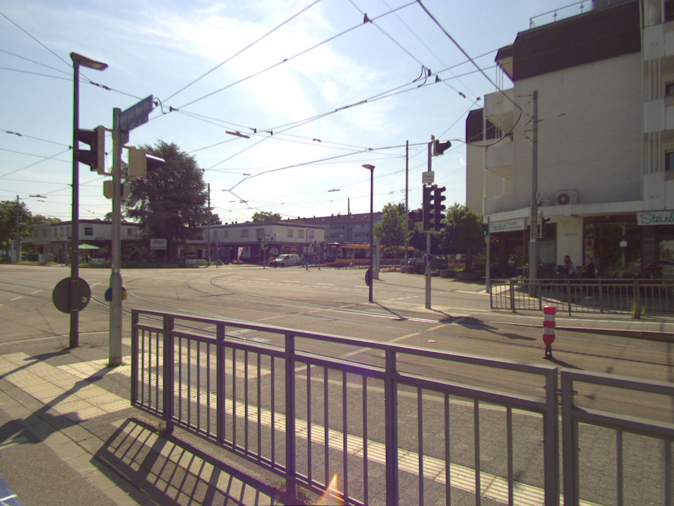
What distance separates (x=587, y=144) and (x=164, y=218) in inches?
2087

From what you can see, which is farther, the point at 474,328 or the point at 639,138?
the point at 639,138

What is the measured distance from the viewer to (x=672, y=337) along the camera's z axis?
8512 mm

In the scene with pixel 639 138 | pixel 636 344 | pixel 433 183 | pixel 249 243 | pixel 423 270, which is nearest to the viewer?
pixel 636 344

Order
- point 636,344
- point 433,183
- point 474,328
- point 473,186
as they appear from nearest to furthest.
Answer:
point 636,344 < point 474,328 < point 433,183 < point 473,186

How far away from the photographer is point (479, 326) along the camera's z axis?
10.2 metres

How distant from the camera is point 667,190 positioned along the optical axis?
16.8 m

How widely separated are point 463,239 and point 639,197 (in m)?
10.1

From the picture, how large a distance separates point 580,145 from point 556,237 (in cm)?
416

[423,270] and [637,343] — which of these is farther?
[423,270]

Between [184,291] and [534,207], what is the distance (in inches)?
658

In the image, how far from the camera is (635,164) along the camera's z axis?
1885 centimetres

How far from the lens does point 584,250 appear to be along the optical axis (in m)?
19.9

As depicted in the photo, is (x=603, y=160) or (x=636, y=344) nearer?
(x=636, y=344)

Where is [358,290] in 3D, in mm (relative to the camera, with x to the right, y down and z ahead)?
(1039, 1813, 21180)

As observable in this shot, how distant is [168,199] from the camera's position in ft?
202

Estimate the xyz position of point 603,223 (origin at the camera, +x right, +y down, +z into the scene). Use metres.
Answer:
(11.76, -1.29, 19.52)

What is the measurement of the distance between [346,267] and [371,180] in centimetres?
3615

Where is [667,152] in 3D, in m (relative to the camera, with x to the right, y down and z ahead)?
(13.45, -3.99, 18.23)

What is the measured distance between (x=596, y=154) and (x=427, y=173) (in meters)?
11.2

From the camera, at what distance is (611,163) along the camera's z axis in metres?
19.3

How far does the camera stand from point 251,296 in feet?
53.4

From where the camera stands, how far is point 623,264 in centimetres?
2081
